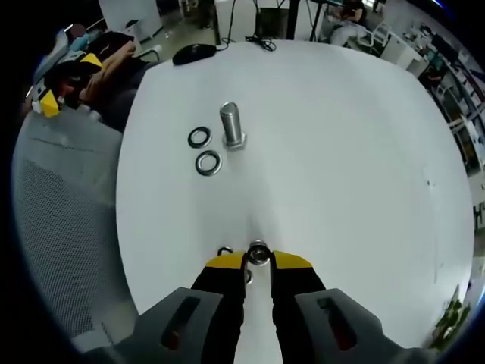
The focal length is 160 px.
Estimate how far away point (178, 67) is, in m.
0.284
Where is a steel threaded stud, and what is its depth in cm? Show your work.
Location: (232, 127)
Endpoints: (222, 126), (240, 123)
Apparent size = √((240 − 222)² + (126 − 123)²) = 18 px
Real size ≈ 2.0 cm
Depth = focal length × real size / apparent size = 160 × 2.0 / 18 = 17.8 cm
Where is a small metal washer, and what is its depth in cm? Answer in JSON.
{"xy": [259, 252], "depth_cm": 11.8}
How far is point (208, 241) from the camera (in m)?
0.173
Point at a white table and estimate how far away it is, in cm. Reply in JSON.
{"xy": [341, 167], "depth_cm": 20.1}
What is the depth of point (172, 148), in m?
0.211
